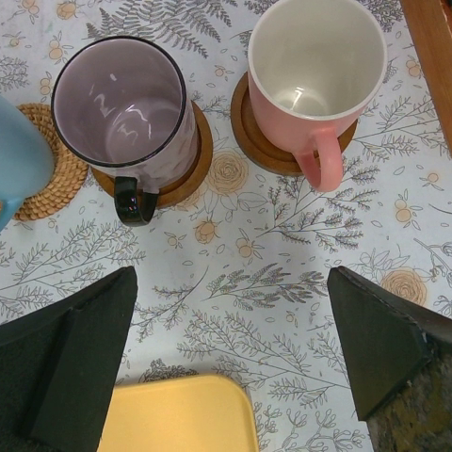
[INFO] the woven coaster at (68, 178) axial distance ahead of gripper (cm): 16.1
[INFO] the cream-pink cup lateral side vs the fingertips: right
[INFO] depth at the cream-pink cup (cm): 26.7
